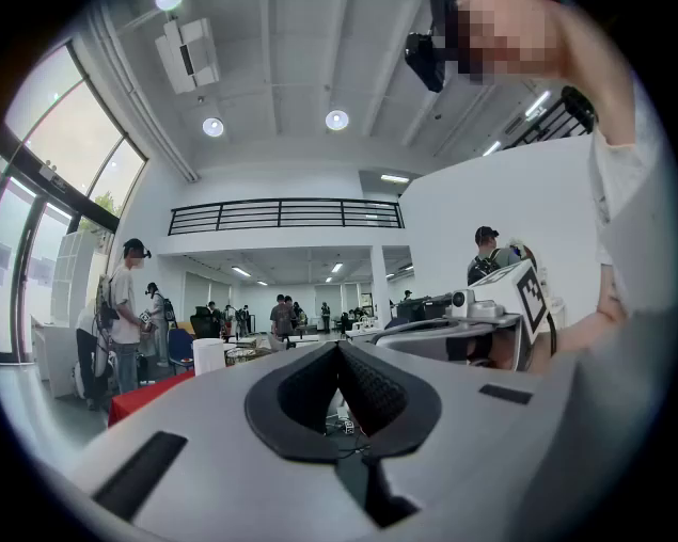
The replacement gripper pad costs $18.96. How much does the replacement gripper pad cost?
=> The replacement gripper pad costs $18.96.
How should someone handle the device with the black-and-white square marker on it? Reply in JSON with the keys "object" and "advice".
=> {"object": "device with a black-and-white square marker", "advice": "Hold it by its body, move it gently, and keep the marker clean and uncovered."}
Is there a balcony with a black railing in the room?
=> Yes, there is.
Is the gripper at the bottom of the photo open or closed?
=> Closed, tips together
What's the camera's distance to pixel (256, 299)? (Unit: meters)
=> 5.74
